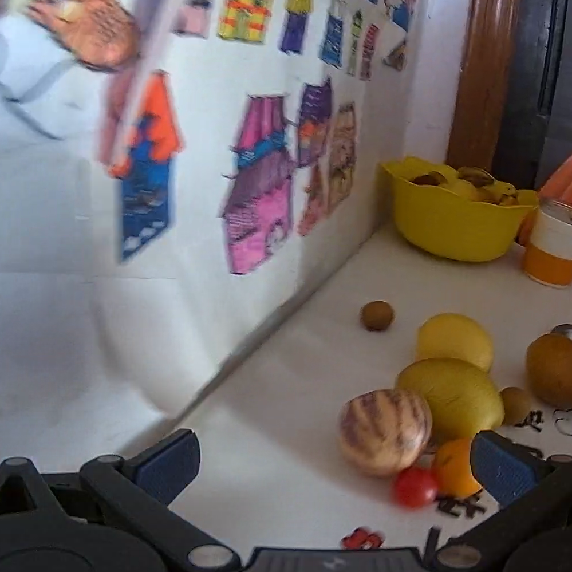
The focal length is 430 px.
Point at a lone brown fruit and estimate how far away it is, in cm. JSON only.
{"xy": [377, 315], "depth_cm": 36.3}
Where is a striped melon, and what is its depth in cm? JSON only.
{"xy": [385, 430], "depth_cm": 21.5}
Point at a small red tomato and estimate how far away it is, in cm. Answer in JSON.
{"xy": [414, 486], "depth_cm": 21.4}
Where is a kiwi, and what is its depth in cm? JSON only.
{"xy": [559, 369], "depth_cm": 28.9}
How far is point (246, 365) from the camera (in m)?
0.293
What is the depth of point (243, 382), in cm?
27.7
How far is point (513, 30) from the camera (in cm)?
48.0
